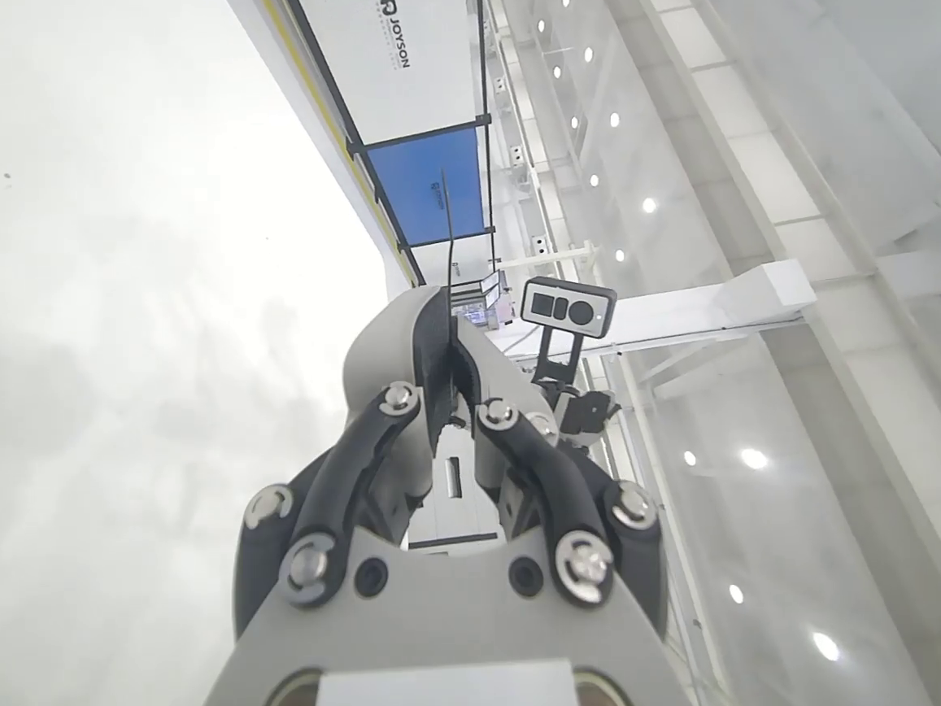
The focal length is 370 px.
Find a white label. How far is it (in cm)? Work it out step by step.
Location: (517, 690)
Edge pixels: (319, 690), (574, 690)
Apparent size = 574 - 319 = 255 px
True size ≈ 3.3 cm
Depth = focal length * true size / apparent size = 370 * 3.3 / 255 = 4.8 cm
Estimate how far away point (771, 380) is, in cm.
358.0
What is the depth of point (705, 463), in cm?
432.8
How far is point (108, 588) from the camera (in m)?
0.168
